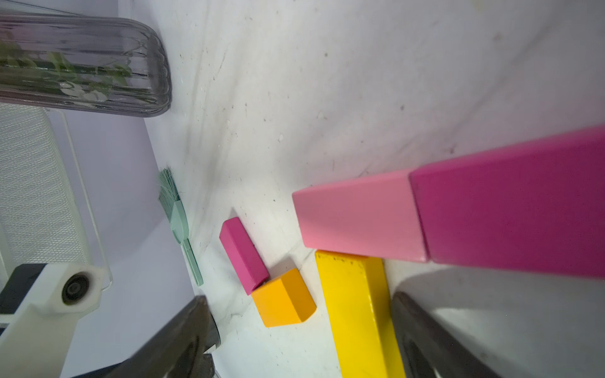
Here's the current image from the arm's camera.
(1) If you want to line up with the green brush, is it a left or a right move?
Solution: Left
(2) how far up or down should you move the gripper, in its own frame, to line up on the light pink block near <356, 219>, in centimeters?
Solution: 3.8 cm up
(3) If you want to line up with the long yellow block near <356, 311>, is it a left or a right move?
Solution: Right
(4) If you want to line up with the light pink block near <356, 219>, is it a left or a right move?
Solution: Right
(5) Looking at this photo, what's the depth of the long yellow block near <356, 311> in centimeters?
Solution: 9.7 cm
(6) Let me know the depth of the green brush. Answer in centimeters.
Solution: 36.1 cm
